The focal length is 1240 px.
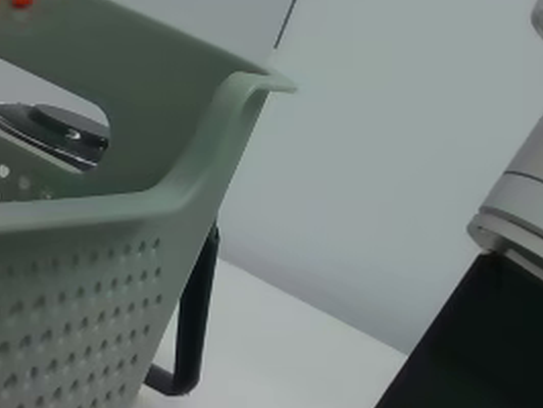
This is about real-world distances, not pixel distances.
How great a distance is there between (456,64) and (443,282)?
16.0 cm

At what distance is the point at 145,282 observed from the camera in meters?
0.352

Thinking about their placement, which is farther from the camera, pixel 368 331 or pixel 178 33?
pixel 368 331

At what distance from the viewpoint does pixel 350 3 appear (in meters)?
0.922

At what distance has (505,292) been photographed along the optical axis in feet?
1.085

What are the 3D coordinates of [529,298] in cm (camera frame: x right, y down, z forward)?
(6.7, 2.4, 32.9)

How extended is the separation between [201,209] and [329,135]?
0.579 m

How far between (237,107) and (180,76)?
0.295 ft

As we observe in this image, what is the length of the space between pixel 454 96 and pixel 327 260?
0.155 m

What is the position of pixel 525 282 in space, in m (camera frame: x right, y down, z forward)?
(0.066, 0.020, 0.329)

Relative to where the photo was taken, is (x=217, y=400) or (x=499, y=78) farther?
(x=499, y=78)

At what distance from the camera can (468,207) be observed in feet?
2.979

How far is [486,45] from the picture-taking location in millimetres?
896

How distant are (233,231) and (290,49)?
147mm

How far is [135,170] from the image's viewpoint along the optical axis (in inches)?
16.96

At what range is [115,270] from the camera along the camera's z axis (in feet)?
1.067

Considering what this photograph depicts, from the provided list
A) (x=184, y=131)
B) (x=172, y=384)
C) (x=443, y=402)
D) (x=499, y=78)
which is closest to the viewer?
(x=443, y=402)

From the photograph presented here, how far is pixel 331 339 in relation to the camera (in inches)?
33.56

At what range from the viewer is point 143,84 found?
0.430 metres

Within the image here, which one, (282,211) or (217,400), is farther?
(282,211)

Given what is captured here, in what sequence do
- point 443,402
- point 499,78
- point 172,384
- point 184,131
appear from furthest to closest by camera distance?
1. point 499,78
2. point 172,384
3. point 184,131
4. point 443,402

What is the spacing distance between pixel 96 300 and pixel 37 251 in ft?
0.159

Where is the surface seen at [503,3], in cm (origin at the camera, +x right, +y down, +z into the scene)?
(16.6, -14.5, 89.0)
